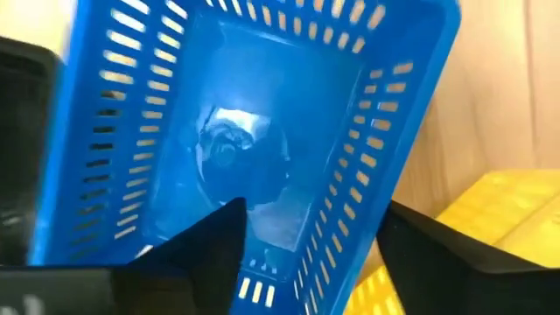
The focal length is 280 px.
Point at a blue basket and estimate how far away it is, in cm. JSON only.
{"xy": [254, 100], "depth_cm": 14.4}
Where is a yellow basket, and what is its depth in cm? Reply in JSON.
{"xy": [504, 213], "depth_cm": 11.0}
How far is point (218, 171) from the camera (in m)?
0.153
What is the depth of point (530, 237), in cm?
9.3
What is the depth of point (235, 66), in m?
0.141
